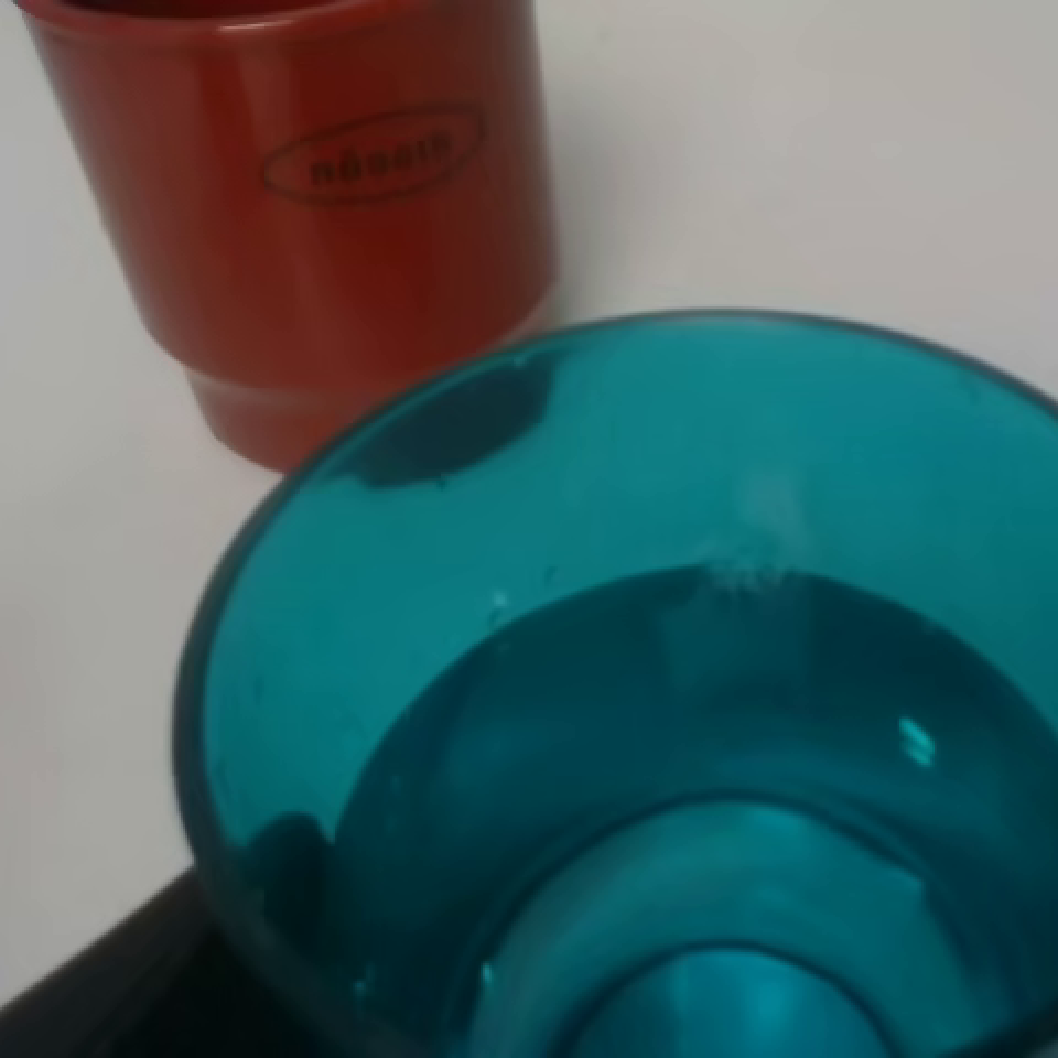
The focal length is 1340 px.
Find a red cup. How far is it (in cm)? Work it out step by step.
Location: (318, 175)
Opposite edges: (111, 234), (552, 234)
Size in the image = 552 - 111 = 441 px
Physical size ≈ 7.0 cm
Distance = focal length × physical size / size in the image = 1340 × 7.0 / 441 = 21.3 cm
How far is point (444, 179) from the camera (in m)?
0.204
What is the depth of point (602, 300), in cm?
28.2
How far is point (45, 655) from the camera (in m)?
0.215
